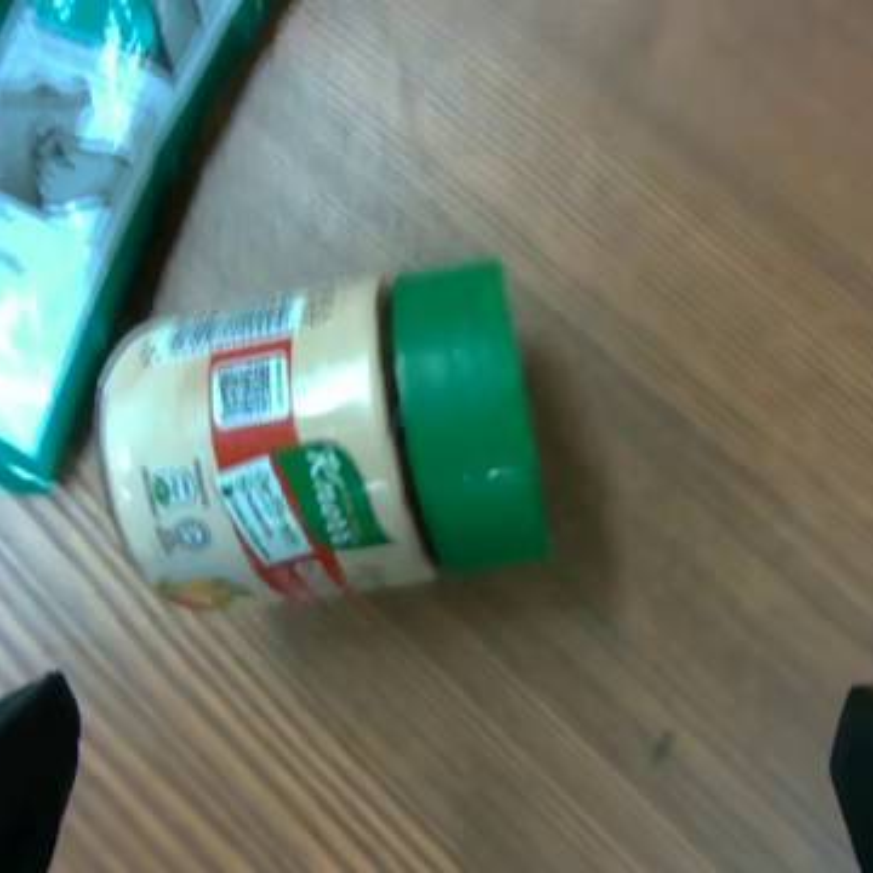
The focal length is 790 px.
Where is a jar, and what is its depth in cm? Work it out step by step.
Pixel: (321, 459)
Edges: (108, 480), (526, 408)
Size in the image = √((526 − 108)² + (480 − 408)²) = 424 px
Real size ≈ 8.1 cm
Distance = focal length × real size ÷ size in the image = 790 × 8.1 ÷ 424 = 15.1 cm
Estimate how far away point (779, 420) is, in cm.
20.2
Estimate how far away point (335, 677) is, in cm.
21.1
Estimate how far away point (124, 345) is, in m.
0.156
